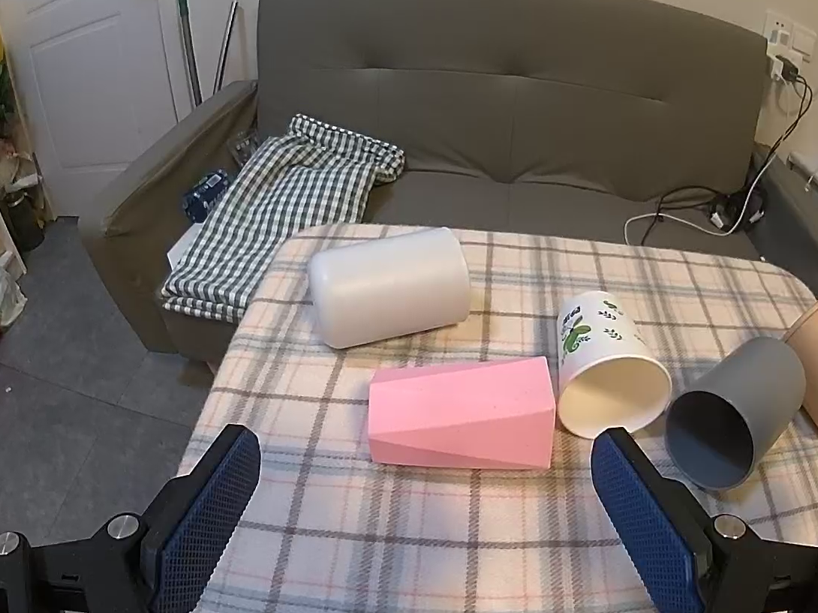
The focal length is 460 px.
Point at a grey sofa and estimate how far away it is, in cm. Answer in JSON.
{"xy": [502, 108], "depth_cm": 88.7}
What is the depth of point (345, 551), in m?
0.219
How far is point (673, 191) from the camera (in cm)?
91.3
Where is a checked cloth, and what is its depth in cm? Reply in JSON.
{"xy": [292, 190], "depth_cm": 78.5}
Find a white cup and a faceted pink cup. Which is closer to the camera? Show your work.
White cup: at (389, 288), depth ≈ 29.8 cm
Faceted pink cup: at (461, 413), depth ≈ 22.8 cm
Comparison: 22.8 < 29.8
Closer: faceted pink cup
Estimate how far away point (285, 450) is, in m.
0.263
